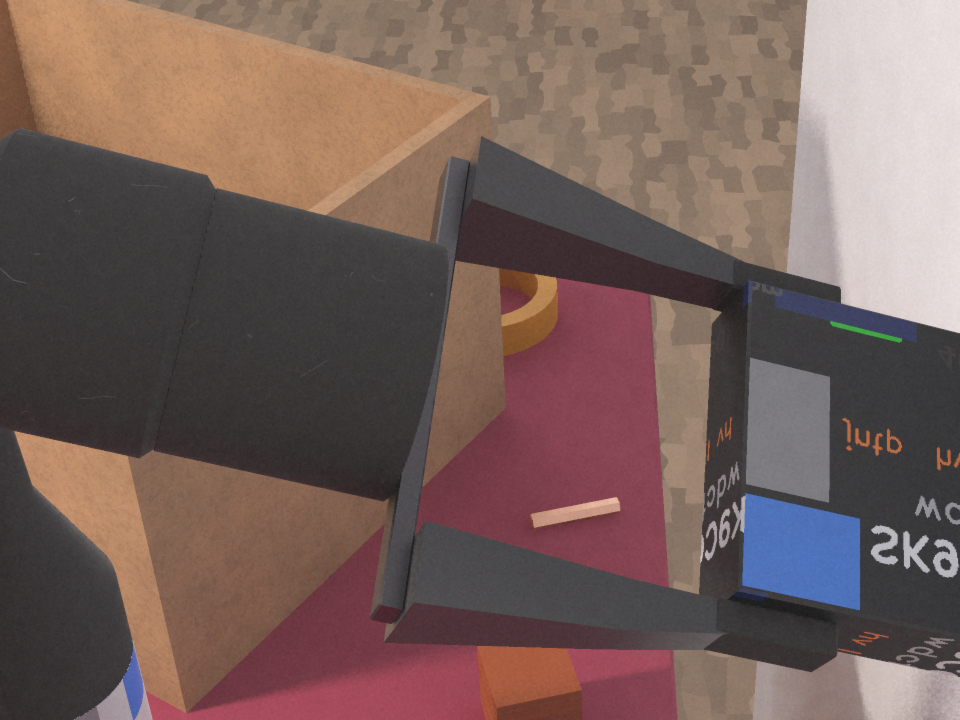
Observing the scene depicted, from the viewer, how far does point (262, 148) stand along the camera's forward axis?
101.4cm

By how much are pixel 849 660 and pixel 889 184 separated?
30.4cm

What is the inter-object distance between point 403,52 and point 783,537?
2918mm

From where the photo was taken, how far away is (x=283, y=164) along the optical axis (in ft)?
3.32

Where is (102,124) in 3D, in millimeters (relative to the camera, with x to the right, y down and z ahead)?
(-258, -161, 1097)

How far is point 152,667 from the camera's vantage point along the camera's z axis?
825 millimetres

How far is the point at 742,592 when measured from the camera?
0.39 metres

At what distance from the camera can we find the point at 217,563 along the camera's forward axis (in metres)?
0.81

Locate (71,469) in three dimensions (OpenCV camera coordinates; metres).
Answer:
(-0.195, 0.052, 0.766)

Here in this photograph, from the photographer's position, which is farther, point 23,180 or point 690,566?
point 690,566

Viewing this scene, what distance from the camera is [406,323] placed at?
376 millimetres

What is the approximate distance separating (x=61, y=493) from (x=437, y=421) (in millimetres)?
251

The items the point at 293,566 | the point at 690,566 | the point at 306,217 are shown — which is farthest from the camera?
the point at 690,566

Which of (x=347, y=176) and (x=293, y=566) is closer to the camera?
(x=293, y=566)

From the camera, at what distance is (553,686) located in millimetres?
777

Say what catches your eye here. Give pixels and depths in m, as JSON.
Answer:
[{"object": "block", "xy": [528, 684], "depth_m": 0.778}]

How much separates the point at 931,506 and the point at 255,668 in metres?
0.51

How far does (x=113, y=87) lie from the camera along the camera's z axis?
1.07 metres
